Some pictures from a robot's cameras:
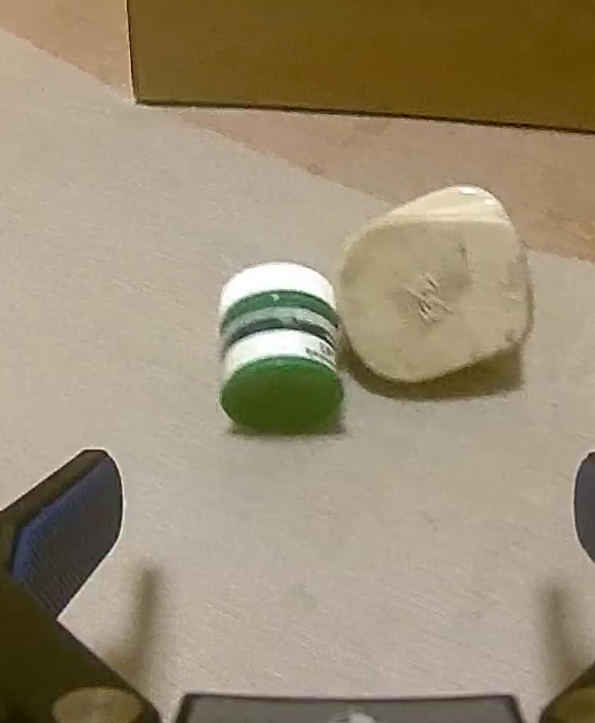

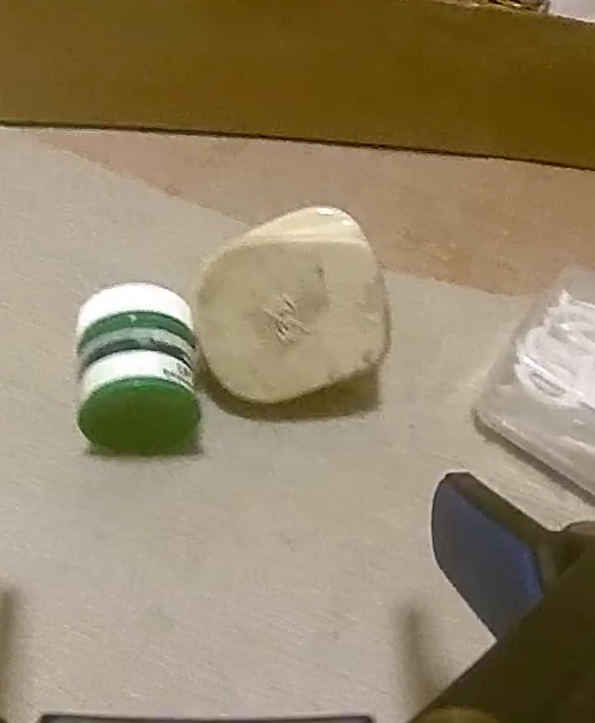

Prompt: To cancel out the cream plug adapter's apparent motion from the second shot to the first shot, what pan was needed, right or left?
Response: right

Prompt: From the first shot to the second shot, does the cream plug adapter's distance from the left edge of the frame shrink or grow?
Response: shrink

